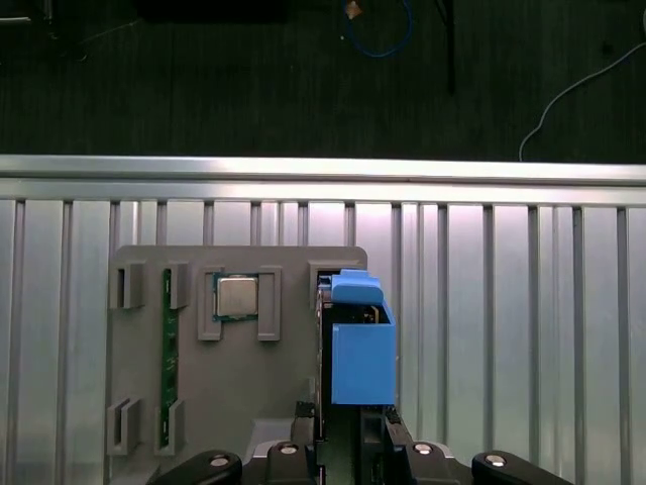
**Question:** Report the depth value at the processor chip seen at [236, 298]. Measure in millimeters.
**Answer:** Approximately 315 mm.

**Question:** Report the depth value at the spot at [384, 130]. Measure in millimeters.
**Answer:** Approximately 1179 mm.

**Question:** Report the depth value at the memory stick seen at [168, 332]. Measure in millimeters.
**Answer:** Approximately 303 mm.

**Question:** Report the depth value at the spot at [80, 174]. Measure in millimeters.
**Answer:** Approximately 332 mm.

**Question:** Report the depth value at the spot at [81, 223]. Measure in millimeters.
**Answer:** Approximately 329 mm.

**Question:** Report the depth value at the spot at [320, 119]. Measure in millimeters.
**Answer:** Approximately 1172 mm.

